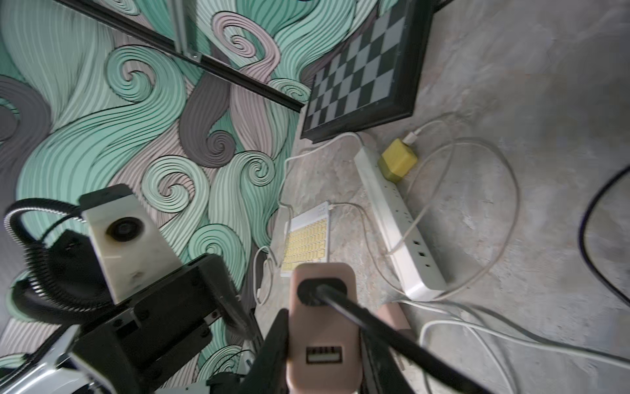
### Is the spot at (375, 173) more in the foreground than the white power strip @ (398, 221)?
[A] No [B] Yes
[A]

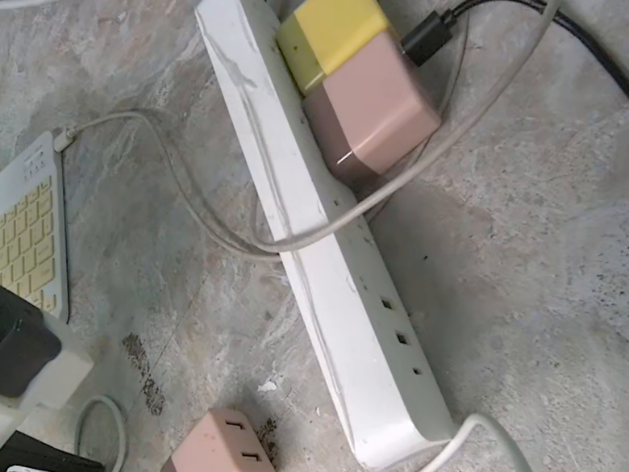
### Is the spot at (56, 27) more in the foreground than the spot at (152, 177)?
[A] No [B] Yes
[A]

